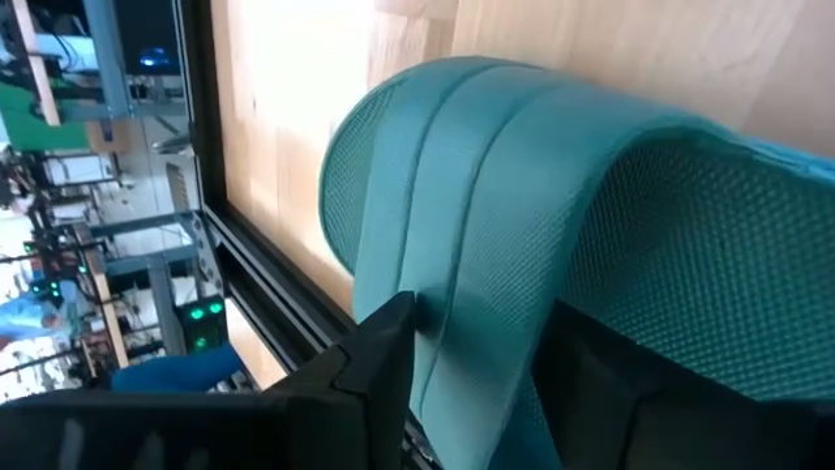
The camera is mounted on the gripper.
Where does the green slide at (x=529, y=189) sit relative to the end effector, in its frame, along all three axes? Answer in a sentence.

It's 1.0 cm to the right, 3.7 cm up and 2.0 cm back.

